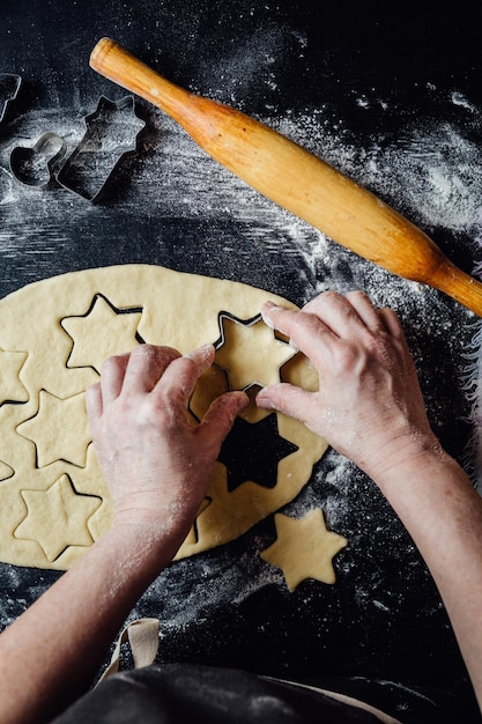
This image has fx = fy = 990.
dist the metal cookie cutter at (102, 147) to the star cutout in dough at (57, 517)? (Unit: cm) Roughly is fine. Approx. 20 cm
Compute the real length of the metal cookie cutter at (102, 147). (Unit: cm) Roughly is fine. Approx. 6 cm
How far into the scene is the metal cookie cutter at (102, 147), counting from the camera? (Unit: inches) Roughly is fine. Approx. 21 in
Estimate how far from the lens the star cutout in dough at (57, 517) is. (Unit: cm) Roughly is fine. Approx. 52 cm
